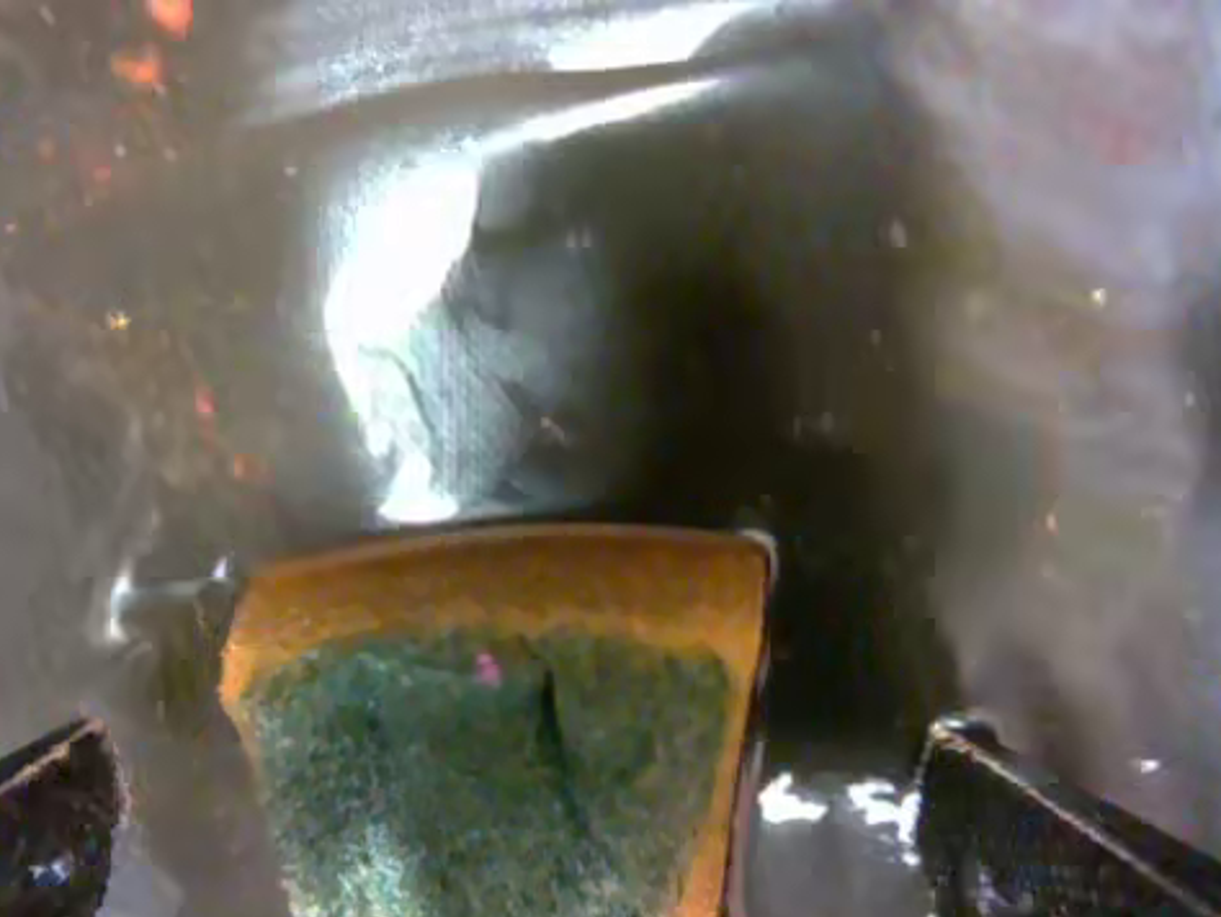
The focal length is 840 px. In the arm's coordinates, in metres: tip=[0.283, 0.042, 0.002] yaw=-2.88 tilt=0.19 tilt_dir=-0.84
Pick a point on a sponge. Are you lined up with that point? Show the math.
Sponge: pixel (501, 676)
Where the gripper would land: (513, 767)
Gap right in the picture ≈ -0.001 m
Gap up in the picture ≈ 0.017 m
Picture right, in the arm's axes = (cos(yaw), sin(yaw)) = (cos(-2.88), sin(-2.88)) = (-0.966, -0.259)
Picture up, in the arm's axes = (-sin(yaw), cos(yaw)) = (0.259, -0.966)
Move = gap right × picture right + gap up × picture up = -0.001 × (-0.966, -0.259) + 0.017 × (0.259, -0.966) = (0.005, -0.016) m
New position = tip + move = (0.283, 0.042) + (0.005, -0.016) = (0.288, 0.026) m
Length of the move = √(0.005² + (-0.016)²) = 0.017 m
Lined up (within 0.02 m)? 0.017 < 0.02, so yes
